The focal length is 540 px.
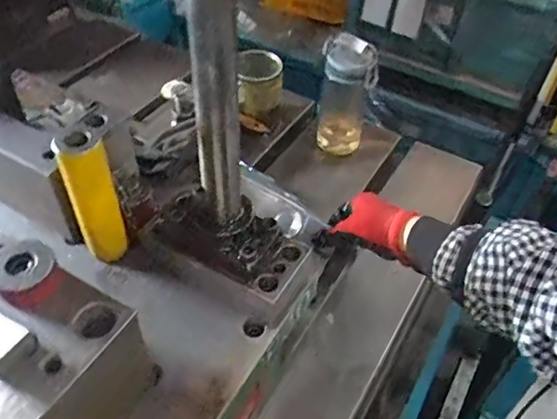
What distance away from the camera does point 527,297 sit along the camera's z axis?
0.41 meters

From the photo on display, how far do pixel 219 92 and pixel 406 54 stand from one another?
54.54 inches

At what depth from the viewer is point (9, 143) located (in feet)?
1.68

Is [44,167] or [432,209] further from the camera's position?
[432,209]

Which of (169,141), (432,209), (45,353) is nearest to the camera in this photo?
(45,353)

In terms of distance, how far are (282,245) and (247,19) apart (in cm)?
189.3

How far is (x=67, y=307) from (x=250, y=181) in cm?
34.4

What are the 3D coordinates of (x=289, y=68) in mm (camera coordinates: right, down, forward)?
(48, -602, 2312)

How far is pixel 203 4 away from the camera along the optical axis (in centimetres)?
33.0

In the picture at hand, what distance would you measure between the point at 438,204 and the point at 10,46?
0.97 m

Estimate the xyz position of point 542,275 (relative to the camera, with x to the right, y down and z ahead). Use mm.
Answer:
(200, 50, 411)

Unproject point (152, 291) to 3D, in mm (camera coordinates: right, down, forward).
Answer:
(-119, 77, 512)

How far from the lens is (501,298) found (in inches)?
17.22

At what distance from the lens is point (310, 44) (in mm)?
2075

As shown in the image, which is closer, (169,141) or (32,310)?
(32,310)

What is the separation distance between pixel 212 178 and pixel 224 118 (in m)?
0.06

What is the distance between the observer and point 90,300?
38.5 cm

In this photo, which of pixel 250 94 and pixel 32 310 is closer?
pixel 32 310

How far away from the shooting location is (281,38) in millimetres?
2197

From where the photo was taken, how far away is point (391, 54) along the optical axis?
161.0cm

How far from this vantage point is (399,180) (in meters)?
1.07

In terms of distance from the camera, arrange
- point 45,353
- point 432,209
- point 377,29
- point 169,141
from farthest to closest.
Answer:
point 377,29
point 432,209
point 169,141
point 45,353

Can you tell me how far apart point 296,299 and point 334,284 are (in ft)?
0.41
